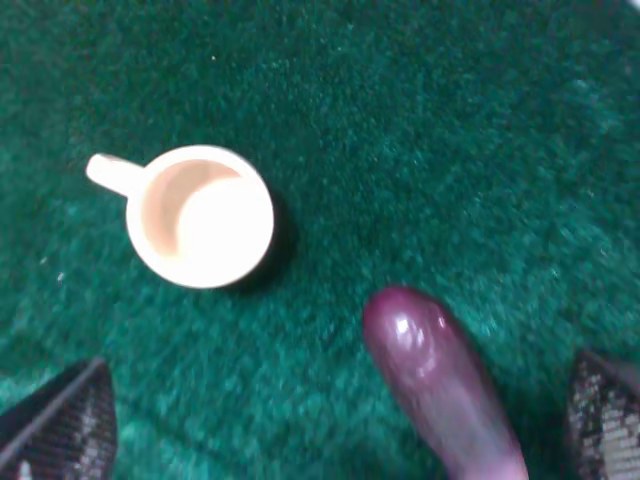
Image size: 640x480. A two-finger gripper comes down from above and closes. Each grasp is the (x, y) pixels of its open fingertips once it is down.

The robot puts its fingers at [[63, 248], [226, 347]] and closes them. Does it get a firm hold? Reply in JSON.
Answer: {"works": false, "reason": "misses"}

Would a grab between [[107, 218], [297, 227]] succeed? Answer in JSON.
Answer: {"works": true}

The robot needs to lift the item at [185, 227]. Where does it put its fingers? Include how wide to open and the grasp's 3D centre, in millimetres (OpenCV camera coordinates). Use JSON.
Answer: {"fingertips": [[174, 297], [258, 127]], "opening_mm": 86, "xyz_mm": [-48, -12, 273]}

